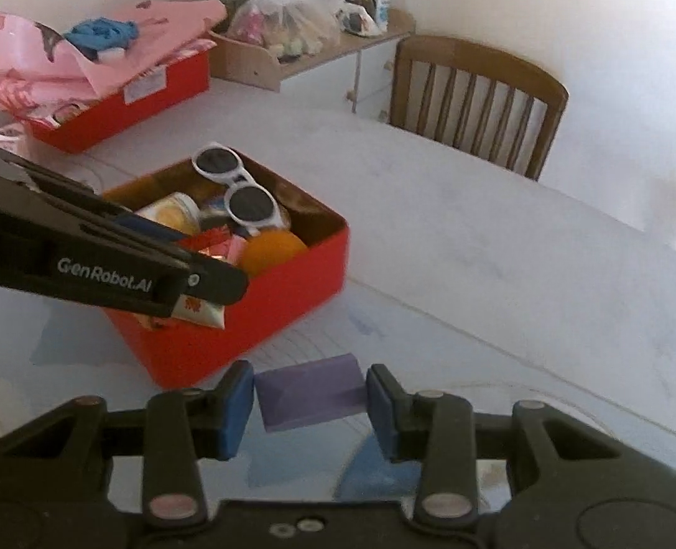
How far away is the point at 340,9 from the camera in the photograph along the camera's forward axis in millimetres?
925

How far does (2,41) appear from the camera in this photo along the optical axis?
1.406ft

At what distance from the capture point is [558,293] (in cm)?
41.3

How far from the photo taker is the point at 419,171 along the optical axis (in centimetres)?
55.4

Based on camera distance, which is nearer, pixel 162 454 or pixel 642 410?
pixel 162 454

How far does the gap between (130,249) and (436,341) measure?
0.919ft

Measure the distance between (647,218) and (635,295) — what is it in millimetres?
838

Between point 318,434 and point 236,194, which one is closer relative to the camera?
point 318,434

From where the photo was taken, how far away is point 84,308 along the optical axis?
0.351 m

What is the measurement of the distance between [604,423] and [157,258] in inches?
13.37

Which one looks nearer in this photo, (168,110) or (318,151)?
(318,151)

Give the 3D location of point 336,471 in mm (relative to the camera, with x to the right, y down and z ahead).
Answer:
(0, 124, 273)

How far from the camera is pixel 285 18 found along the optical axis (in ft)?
2.447

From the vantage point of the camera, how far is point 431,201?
1.662 feet

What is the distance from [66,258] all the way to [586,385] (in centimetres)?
37.0

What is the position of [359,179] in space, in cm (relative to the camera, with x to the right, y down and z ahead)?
(2.5, -10.8, 52.6)

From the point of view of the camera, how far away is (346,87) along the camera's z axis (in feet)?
3.080

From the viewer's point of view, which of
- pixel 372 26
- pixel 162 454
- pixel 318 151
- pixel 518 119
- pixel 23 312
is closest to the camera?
pixel 162 454

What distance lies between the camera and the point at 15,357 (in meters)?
0.303

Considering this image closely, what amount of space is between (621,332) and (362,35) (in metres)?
0.854

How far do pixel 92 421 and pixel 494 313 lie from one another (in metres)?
0.361

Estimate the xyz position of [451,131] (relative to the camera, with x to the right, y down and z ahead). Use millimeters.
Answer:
(306, -378, 1171)

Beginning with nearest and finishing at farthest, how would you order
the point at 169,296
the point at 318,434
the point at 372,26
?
the point at 169,296, the point at 318,434, the point at 372,26
